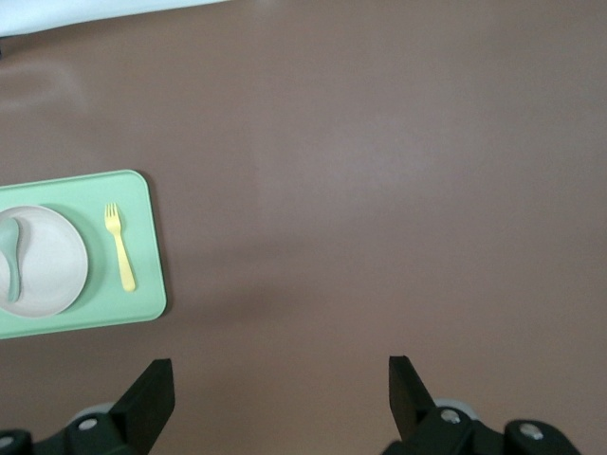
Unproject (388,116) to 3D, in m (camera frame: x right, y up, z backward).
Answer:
(0.139, 0.190, -0.617)

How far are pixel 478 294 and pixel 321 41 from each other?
0.511 metres

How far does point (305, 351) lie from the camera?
655 mm

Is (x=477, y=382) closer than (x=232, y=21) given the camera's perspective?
No

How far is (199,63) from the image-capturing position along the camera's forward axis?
0.614m

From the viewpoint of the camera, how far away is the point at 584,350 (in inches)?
25.45

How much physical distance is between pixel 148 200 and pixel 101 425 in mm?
580

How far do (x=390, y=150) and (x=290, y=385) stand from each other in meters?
0.452

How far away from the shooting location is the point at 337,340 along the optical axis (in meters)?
0.653

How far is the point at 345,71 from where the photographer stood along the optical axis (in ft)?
2.007

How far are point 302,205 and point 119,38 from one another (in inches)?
16.45

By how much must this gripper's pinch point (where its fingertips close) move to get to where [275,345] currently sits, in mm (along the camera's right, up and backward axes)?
(-43, -149, -491)

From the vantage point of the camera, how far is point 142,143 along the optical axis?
2.058 ft

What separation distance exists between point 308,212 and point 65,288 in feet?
1.474

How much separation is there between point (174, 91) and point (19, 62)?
0.883 feet

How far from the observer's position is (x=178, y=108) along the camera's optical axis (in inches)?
24.47

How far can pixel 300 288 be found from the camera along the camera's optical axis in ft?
2.119

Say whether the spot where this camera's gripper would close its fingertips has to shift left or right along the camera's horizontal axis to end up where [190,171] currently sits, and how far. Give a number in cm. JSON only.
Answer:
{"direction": "left", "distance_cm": 18.8}

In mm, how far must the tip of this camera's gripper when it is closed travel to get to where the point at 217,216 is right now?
501

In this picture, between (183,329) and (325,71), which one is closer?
(325,71)

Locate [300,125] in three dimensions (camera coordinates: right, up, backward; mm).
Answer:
(-10, 175, -621)

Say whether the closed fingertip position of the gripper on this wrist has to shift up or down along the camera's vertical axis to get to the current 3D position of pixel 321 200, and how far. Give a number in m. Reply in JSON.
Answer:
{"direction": "up", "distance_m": 0.109}

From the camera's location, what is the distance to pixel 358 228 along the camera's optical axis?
635mm

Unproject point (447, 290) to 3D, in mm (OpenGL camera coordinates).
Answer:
(248, -108, -641)
